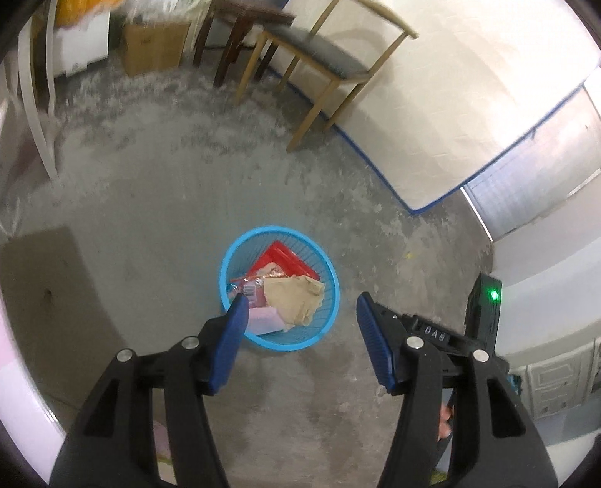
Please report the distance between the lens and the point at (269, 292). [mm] 510 mm
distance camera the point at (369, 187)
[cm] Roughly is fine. 108 cm
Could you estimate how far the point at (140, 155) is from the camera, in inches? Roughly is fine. 24 in
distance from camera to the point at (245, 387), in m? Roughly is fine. 0.51 m
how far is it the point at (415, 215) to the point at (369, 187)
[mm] 344 mm
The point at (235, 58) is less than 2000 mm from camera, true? yes
